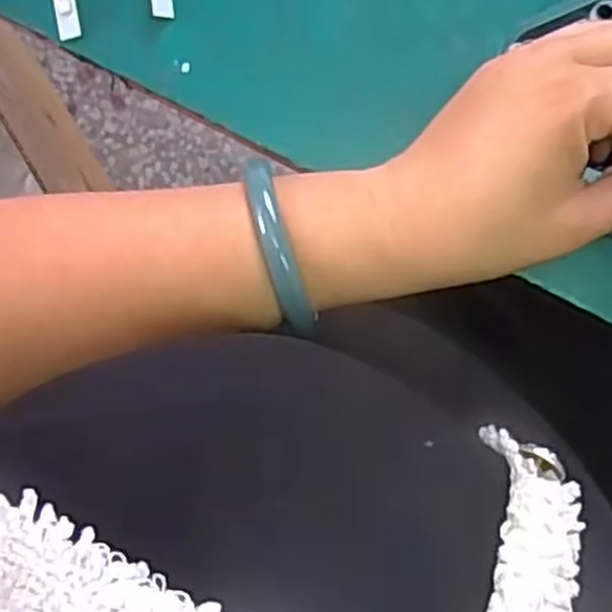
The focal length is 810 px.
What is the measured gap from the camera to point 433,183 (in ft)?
0.963

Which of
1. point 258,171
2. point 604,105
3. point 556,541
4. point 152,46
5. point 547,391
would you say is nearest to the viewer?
point 556,541

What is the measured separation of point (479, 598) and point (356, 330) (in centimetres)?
24.6

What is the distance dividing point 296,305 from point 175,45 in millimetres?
140

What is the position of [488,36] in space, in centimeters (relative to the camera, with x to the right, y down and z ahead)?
(8.0, -11.8, 36.1)

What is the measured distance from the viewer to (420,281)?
308 millimetres

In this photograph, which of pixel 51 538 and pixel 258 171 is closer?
pixel 51 538

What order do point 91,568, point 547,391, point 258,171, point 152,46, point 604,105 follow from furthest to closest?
point 547,391 > point 152,46 > point 258,171 > point 604,105 > point 91,568

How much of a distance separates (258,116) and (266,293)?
0.099m

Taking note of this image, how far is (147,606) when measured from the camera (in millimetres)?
151

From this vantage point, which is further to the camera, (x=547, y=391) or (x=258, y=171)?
(x=547, y=391)

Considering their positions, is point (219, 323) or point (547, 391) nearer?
point (219, 323)

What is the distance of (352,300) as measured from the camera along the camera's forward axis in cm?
31.2

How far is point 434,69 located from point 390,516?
0.754 ft

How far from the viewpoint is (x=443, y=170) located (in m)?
0.294

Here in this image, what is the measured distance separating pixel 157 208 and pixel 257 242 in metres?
0.039

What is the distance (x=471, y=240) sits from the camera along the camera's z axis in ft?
0.970

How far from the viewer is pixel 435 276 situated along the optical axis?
306mm

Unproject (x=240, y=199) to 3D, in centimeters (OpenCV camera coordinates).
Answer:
(-2.5, -4.0, 30.7)

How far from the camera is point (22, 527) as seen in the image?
0.151 m

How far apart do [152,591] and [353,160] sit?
245 mm

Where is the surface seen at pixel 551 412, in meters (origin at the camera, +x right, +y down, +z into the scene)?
(0.186, 0.081, 0.632)

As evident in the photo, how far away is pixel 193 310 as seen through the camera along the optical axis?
29.5 cm
